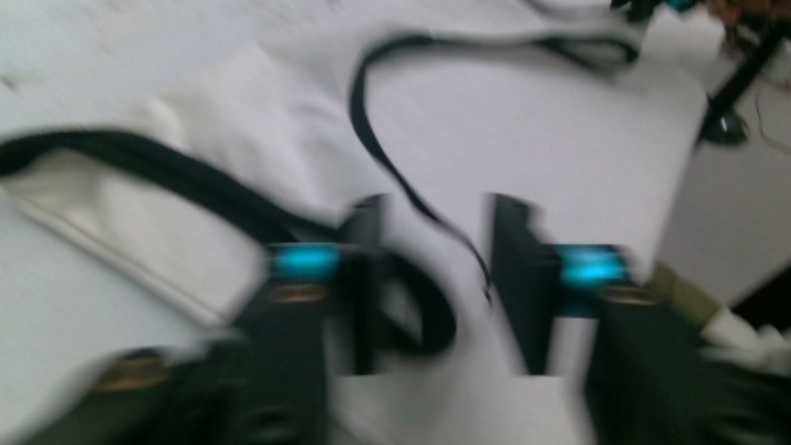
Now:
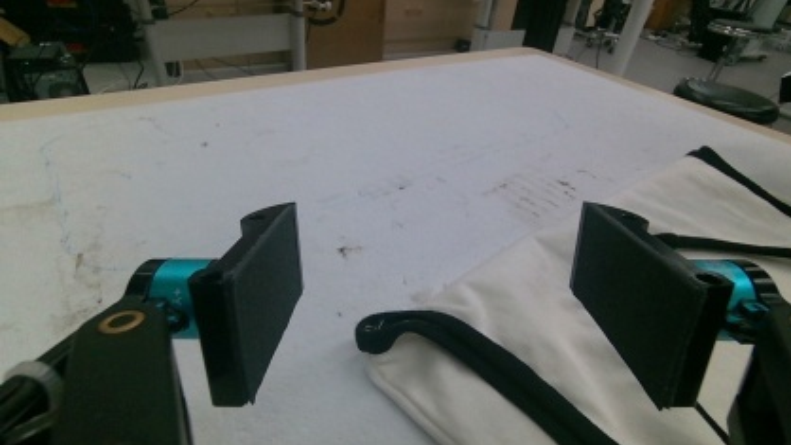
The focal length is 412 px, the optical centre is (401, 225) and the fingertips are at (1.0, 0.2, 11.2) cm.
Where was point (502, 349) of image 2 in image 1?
[173, 151]
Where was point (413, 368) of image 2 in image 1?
[77, 192]
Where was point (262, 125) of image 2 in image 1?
out of view
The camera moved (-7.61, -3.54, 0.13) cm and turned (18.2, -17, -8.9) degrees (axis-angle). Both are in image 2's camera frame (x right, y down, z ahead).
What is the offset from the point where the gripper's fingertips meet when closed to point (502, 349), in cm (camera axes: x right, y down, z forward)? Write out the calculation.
Same point in image 1: (173, 151)
Lens distortion: small
With the camera's turn undone = (173, 151) rotated by (-18.2, 17, 8.9) degrees = (319, 263)
Parallax in x = 319 - 502 = -183 px
Pixels from centre = 319 - 401 = -82 px
Depth = (focal length × move right - pixels from centre × move ahead) / parallax = (412 × (-7.61) - (-82) × 0.13) / (-183) = (-3135.32 - (-10.66)) / (-183) = -3124.66 / (-183) = 17.1 cm
Right of the camera = (x - centre x) × depth / focal length = (502 - 401) × 17.1 / 412 = 4.2 cm
Down from the camera = (y - centre y) × depth / focal length = (349 - 225) × 17.1 / 412 = 5.1 cm
From the fingertips = (right, down, depth) - fingertips = (4.2, 5.1, 17.1) - (1.0, 0.2, 11.2) = (3.2, 4.9, 5.9) cm
Would closing now pinch that exact spot? no
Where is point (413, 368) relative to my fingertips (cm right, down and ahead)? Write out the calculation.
Same point in image 1: (77, 192)
Lens distortion: small
With the camera's turn undone = (77, 192) rotated by (-18.2, 17, 8.9) degrees = (238, 286)
Parallax in x = 238 - 413 = -175 px
Pixels from centre = 238 - 401 = -163 px
Depth = (focal length × move right - pixels from centre × move ahead) / parallax = (412 × (-7.61) - (-163) × 0.13) / (-175) = (-3135.32 - (-21.19)) / (-175) = -3114.13 / (-175) = 17.8 cm
Right of the camera = (x - centre x) × depth / focal length = (413 - 401) × 17.8 / 412 = 0.5 cm
Down from the camera = (y - centre y) × depth / focal length = (368 - 225) × 17.8 / 412 = 6.2 cm
From the fingertips = (right, down, depth) - fingertips = (0.5, 6.2, 17.8) - (1.0, 0.2, 11.2) = (-0.5, 6.0, 6.6) cm
Would closing now pinch that exact spot? no
